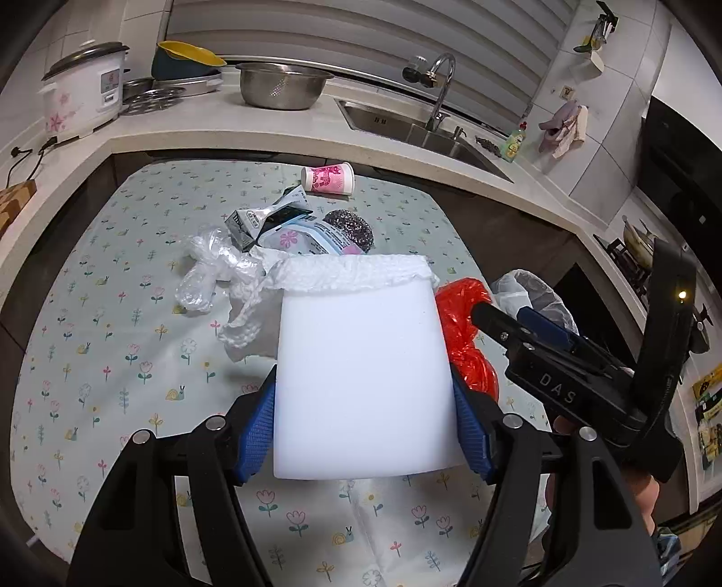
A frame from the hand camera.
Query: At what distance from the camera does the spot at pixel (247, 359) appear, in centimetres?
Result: 24.3 centimetres, roughly.
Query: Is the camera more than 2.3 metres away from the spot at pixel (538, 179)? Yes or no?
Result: No
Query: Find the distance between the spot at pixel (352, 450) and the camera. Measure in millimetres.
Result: About 87 millimetres.
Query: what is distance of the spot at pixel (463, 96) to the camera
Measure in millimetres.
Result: I'd say 965 millimetres.
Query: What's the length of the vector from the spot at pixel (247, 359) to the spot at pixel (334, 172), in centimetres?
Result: 34.4 centimetres
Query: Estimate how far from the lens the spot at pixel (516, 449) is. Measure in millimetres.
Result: It's 60 millimetres away.
